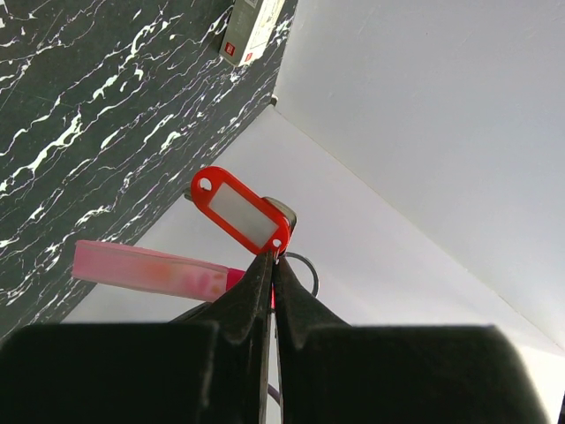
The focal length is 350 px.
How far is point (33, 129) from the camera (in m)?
0.264
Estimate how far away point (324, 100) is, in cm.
73.1
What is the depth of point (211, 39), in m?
0.395
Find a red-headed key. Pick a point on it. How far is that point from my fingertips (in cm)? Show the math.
Where the fingertips would meet: at (271, 258), depth ≈ 14.9 cm
Red-headed key: at (222, 198), depth ≈ 15.2 cm
Forward = object depth − fingertip depth = 15.2 − 14.9 = 0.3 cm
Right of the fingertips ≈ -2.1 cm
Down from the fingertips ≈ -2.6 cm
Total distance = √(forward² + right² + down²) = √(0.3² + (-2.1)² + (-2.6)²) = 3.4 cm
